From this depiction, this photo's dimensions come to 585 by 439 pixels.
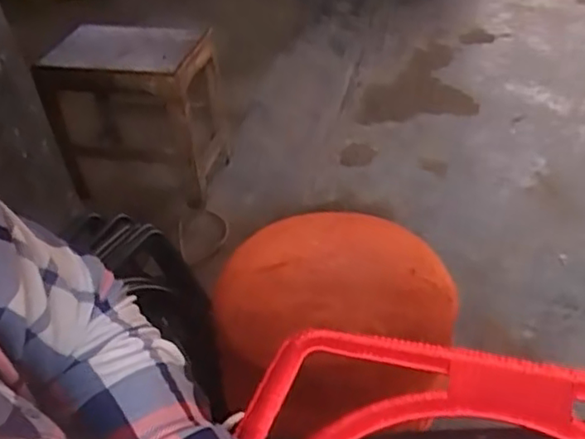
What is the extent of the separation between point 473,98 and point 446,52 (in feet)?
0.979

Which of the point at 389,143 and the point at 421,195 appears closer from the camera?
the point at 421,195

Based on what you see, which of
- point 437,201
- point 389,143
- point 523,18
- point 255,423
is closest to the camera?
point 255,423

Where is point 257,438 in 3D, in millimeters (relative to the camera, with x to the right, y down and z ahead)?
(-24, 147, 421)

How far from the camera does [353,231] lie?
83.9cm

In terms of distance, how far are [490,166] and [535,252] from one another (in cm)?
31.2

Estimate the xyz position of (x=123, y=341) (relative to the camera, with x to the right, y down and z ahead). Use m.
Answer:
(-0.099, 0.072, 0.368)

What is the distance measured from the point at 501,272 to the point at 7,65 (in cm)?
89.1

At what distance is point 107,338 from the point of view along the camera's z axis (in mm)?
367

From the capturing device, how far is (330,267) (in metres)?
0.801

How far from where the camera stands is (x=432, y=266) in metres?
0.780

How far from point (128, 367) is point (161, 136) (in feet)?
3.539

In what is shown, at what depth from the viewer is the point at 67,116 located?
1252 millimetres

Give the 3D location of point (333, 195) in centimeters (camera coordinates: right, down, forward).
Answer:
(8.5, -5.1, 129.3)

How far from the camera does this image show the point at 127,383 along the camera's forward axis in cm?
35.4

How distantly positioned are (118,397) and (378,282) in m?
0.475

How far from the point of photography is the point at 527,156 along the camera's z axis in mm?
1401

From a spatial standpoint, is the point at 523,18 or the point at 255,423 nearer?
the point at 255,423

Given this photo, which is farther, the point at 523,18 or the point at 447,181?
the point at 523,18

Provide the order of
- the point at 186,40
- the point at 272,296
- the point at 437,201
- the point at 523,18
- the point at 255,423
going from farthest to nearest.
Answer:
1. the point at 523,18
2. the point at 437,201
3. the point at 186,40
4. the point at 272,296
5. the point at 255,423

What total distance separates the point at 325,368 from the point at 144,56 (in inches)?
29.75

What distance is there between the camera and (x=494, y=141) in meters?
1.417

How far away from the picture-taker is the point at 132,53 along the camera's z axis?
1204 millimetres
